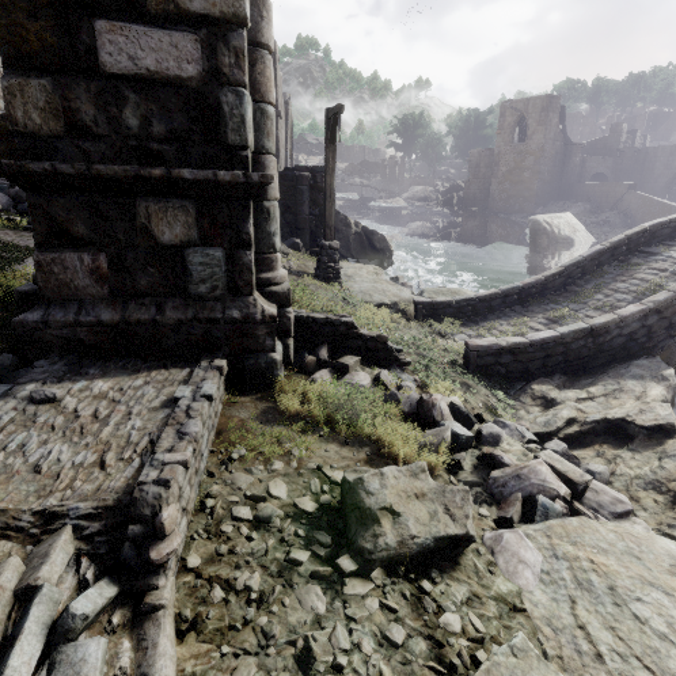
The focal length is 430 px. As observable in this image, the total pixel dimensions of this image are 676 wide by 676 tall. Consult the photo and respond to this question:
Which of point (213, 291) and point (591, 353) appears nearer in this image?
point (213, 291)

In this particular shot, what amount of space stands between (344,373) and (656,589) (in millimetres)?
4410

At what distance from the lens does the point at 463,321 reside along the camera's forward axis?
12.8 metres

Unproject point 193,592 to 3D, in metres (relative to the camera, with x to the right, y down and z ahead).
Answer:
(-1.01, 1.79, 3.20)

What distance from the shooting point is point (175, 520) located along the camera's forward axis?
3.19m

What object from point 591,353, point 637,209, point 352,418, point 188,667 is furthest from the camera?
point 637,209

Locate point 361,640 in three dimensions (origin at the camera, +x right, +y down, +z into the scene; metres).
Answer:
(0.17, 2.04, 3.00)

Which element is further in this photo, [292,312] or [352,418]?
[292,312]

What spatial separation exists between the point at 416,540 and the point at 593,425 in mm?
5148

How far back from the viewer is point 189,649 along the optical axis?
2857 millimetres

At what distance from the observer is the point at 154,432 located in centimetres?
413

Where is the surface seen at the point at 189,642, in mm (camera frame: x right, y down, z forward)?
(-933, 1934, 2892)

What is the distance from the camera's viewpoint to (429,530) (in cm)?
375

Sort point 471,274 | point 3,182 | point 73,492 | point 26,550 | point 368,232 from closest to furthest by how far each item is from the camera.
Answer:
point 26,550
point 73,492
point 3,182
point 368,232
point 471,274

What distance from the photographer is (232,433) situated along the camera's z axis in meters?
4.89

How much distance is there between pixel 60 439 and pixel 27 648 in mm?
1920

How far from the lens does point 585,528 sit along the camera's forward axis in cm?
442

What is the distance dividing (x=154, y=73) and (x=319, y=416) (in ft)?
14.3

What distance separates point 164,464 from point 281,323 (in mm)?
3357

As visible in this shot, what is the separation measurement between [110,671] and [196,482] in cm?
152

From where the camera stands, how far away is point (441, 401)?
20.0ft

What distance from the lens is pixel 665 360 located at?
9.67 metres

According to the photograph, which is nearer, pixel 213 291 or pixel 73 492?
pixel 73 492
